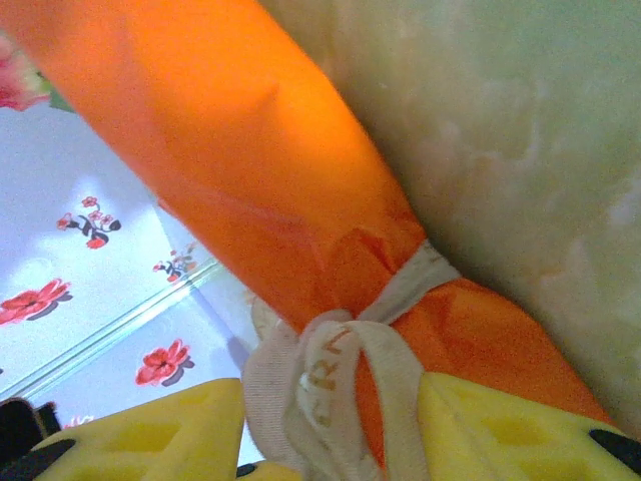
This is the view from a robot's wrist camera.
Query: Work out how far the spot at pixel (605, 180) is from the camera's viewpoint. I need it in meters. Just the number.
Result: 0.09
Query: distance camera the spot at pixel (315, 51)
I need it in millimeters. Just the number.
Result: 134
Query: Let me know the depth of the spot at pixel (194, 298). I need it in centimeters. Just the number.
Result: 89
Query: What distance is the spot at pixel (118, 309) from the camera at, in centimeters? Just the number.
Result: 79
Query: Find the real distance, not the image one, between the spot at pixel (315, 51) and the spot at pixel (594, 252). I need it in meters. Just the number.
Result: 0.10
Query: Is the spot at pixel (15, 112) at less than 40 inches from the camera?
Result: Yes
